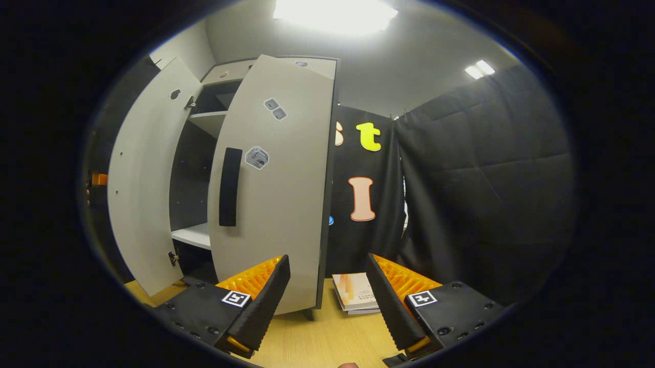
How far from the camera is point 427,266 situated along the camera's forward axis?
724 millimetres

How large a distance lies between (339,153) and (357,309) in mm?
967

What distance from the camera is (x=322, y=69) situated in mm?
425

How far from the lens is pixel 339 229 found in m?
0.922

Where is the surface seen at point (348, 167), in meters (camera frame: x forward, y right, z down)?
(1.013, 0.127, -0.147)

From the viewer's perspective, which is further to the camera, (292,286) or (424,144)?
(424,144)

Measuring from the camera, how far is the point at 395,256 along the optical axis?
3.247ft

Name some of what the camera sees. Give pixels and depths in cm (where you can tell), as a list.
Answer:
- wooden worktop (312, 340)
- tall cabinet (204, 117): 39.2 cm

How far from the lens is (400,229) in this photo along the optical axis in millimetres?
1011

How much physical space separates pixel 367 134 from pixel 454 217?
0.870 m

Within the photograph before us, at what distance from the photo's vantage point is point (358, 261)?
3.054 feet

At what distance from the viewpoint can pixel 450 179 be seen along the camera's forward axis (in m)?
0.675

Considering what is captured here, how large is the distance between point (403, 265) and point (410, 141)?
97.9 cm

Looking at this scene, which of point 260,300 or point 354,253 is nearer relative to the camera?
point 260,300

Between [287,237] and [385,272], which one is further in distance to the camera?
[287,237]

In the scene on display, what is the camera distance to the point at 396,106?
123.9 cm

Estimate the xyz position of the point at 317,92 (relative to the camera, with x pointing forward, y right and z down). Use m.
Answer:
(0.379, -0.030, -0.300)

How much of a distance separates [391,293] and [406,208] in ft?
3.640
